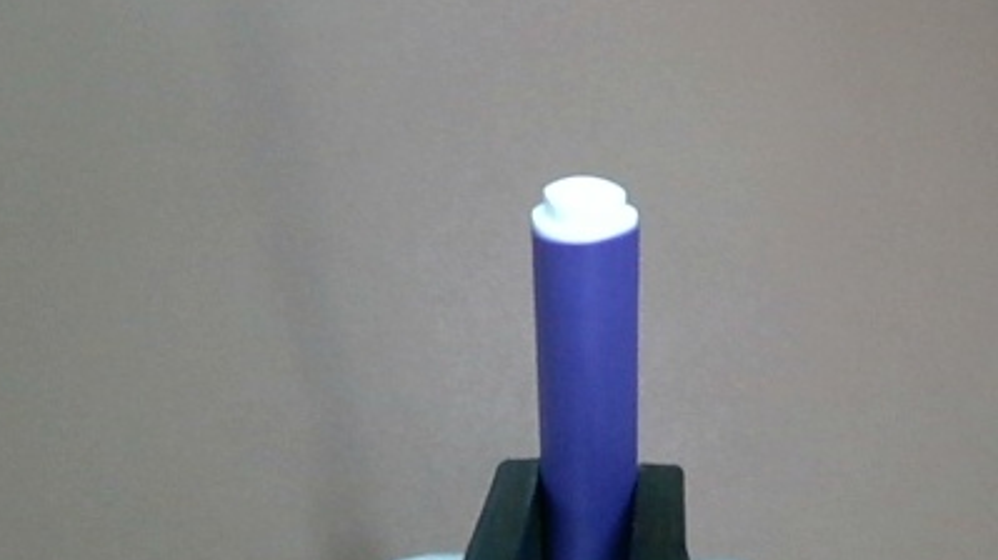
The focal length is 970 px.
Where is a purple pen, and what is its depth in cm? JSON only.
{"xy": [586, 223], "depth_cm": 13.6}
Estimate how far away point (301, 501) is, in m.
0.30
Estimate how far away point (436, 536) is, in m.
0.31
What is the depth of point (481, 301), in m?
0.34
